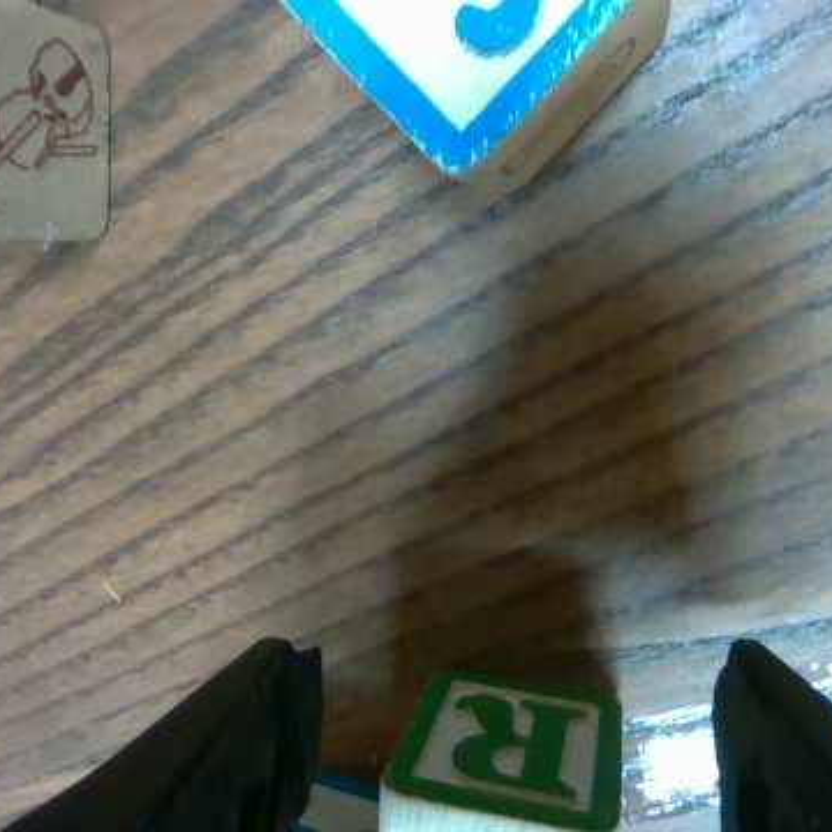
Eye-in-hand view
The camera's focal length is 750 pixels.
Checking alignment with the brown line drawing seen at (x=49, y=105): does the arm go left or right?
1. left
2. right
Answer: 1.
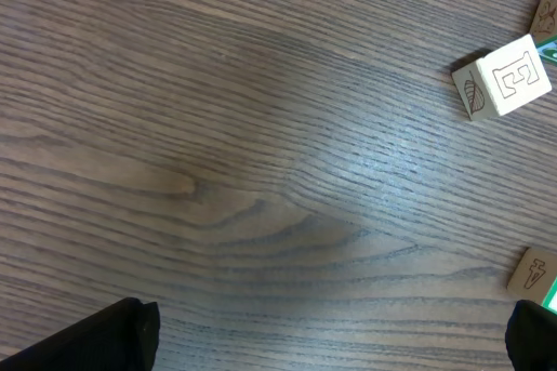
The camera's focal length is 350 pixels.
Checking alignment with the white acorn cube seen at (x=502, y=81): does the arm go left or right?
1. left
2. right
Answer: 2.
